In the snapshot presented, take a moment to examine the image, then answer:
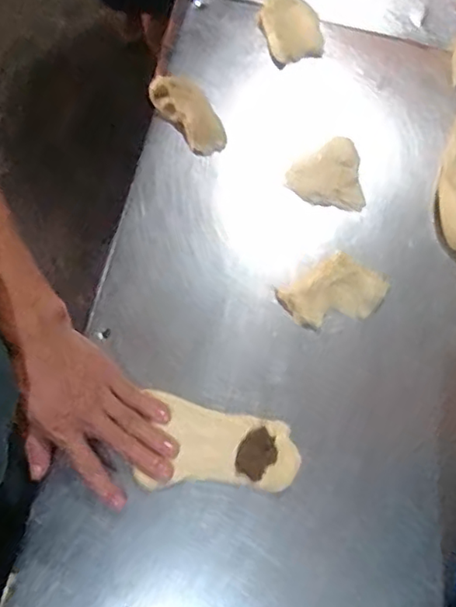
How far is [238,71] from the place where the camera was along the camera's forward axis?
0.64m

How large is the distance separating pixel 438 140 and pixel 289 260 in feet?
0.69

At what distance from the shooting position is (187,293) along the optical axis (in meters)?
0.58

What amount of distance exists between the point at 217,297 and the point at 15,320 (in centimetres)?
19.5

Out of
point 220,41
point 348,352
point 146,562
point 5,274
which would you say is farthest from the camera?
point 220,41

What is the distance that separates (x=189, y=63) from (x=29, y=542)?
50.9cm

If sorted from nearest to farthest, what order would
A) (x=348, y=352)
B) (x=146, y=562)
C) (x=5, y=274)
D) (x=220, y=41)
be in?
(x=5, y=274) → (x=146, y=562) → (x=348, y=352) → (x=220, y=41)

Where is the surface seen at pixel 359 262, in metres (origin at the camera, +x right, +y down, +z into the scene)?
(0.128, -0.040, 0.574)

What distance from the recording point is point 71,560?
51.1 centimetres

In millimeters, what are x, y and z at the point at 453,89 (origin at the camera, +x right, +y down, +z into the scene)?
(247, -235, 643)

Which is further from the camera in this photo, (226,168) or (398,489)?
(226,168)

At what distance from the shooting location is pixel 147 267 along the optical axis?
58.9 cm

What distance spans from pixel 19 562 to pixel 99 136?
1592mm

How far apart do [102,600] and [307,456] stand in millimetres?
213

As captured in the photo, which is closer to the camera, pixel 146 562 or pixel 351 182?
pixel 146 562

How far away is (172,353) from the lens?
56.9cm

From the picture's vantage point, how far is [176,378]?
561mm

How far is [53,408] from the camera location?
486 millimetres

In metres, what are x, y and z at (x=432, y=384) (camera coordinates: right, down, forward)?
(0.191, 0.075, 0.554)

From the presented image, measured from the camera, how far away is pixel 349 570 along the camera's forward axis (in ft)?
1.70

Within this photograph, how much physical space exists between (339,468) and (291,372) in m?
0.10

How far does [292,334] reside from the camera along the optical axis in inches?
22.26
